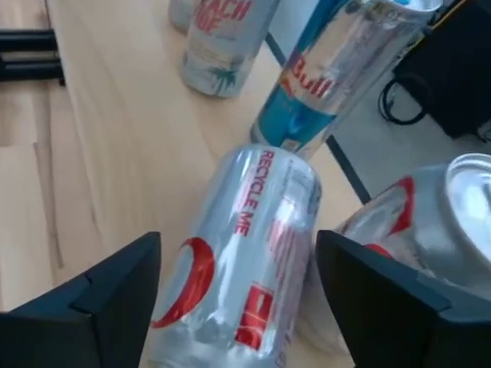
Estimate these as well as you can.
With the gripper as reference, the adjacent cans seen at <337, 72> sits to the right.
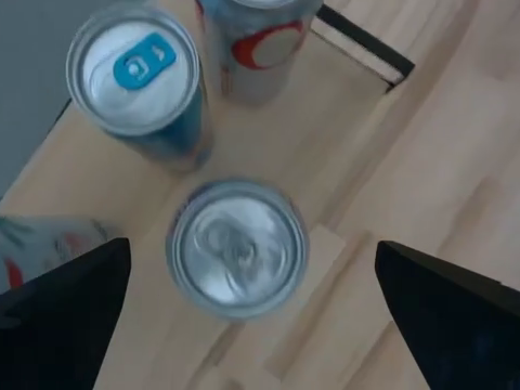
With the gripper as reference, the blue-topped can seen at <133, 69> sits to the left.
